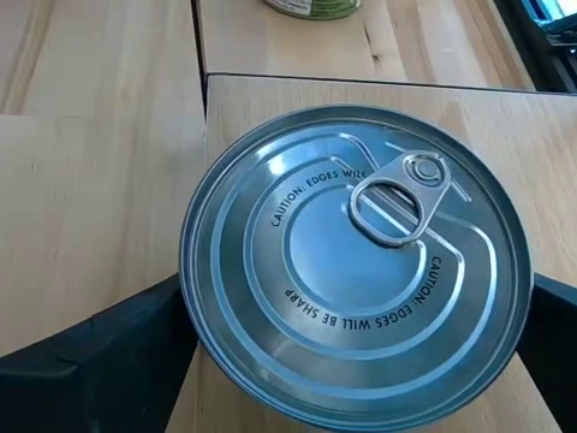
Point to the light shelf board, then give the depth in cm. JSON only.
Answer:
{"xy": [553, 144], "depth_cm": 17.2}

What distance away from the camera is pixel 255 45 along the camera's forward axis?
0.242 meters

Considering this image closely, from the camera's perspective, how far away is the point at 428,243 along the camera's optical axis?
0.303 feet

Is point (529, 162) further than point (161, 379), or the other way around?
point (529, 162)

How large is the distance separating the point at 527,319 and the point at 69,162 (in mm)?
197

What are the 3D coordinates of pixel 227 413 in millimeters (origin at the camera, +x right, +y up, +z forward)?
(-23, -74, 149)

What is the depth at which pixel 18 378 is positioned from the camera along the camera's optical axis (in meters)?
0.052

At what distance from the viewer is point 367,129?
107 millimetres

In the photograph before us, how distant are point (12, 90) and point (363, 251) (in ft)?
0.682

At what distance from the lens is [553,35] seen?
245 mm

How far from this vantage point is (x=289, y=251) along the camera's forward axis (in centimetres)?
9.4

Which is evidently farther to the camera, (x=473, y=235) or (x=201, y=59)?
(x=201, y=59)

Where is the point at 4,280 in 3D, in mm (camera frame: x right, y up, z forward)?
(-114, -26, 164)

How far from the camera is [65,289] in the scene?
16.5cm

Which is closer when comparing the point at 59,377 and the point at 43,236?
the point at 59,377

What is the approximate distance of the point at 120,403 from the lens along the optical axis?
2.83 inches

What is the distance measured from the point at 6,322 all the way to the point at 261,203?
125 mm
